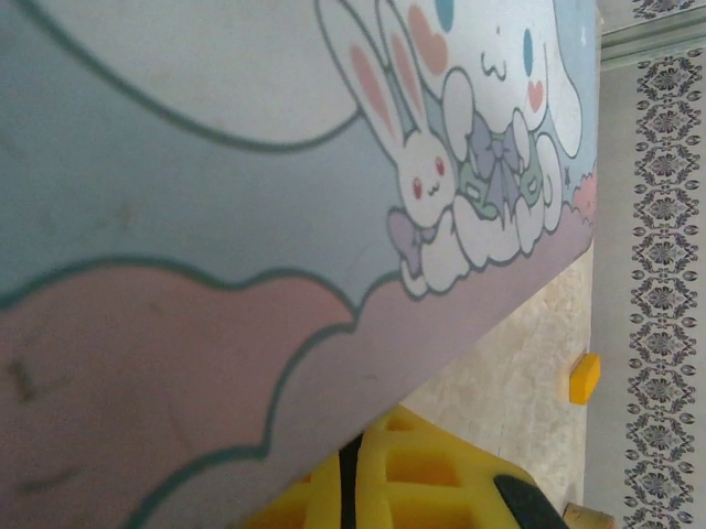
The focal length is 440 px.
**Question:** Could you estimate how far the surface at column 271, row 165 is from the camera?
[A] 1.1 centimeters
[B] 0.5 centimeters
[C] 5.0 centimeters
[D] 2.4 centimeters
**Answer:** C

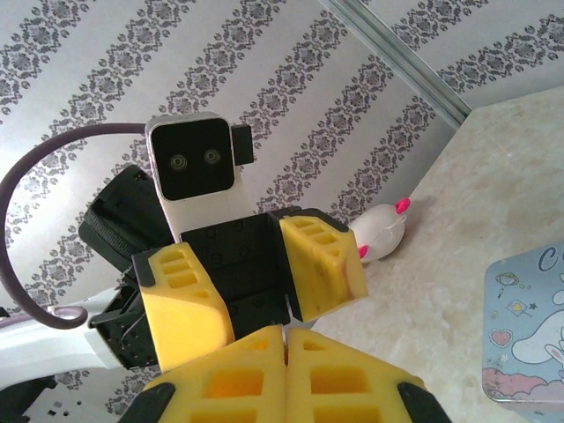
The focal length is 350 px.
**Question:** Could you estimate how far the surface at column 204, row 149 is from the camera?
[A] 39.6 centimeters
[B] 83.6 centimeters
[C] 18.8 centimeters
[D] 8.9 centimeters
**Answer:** C

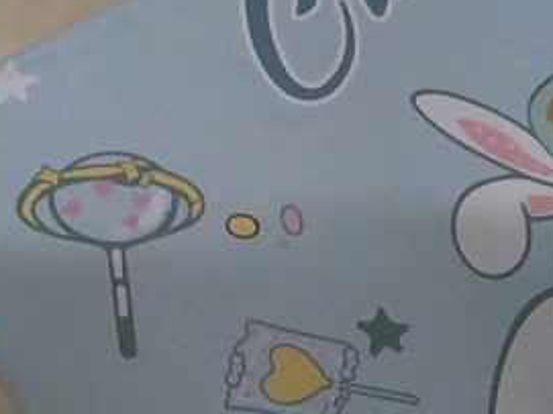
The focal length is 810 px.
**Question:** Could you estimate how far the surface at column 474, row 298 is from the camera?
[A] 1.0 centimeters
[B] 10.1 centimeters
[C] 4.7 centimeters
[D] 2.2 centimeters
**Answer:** B

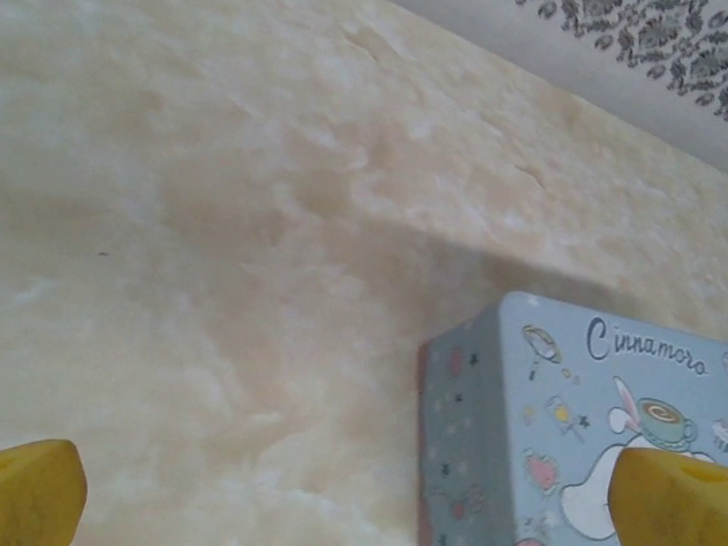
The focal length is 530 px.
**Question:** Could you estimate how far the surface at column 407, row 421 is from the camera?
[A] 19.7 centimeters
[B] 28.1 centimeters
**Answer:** B

